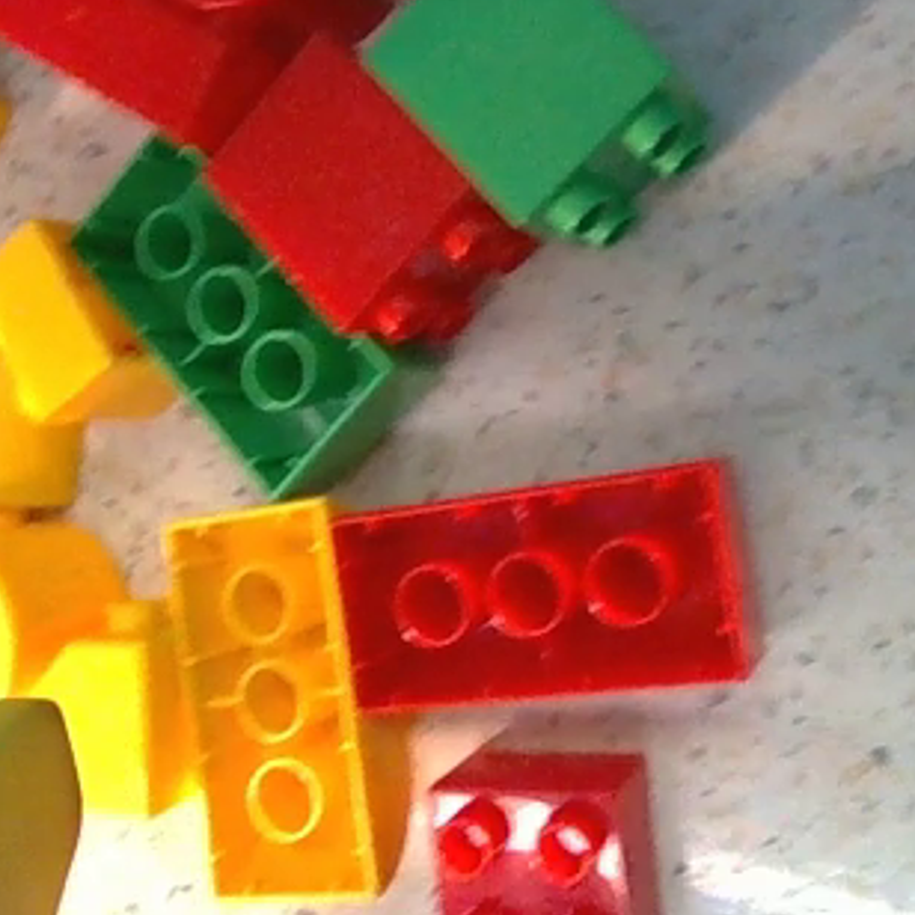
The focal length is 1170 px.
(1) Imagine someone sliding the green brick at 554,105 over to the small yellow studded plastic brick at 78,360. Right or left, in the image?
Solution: Left.
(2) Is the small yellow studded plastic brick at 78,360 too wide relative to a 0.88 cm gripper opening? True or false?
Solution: True.
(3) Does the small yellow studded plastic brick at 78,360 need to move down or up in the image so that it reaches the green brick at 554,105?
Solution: Up.
